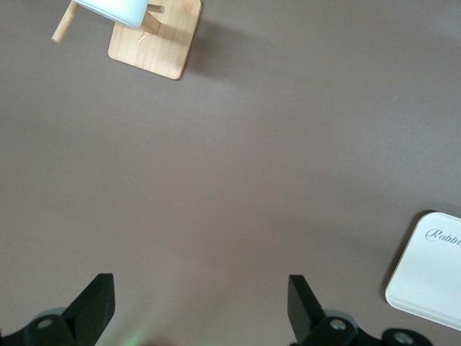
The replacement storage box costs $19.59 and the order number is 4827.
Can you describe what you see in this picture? Two black gripper fingers are over a plain greyish-brown surface, with part of a wooden stand holding a pale object at the top and a white rounded item with cursive writing at the right.
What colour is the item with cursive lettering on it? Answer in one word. White
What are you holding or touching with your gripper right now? Nothing
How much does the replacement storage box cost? $19.59
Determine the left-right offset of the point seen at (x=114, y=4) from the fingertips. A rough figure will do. Left 4 inches.
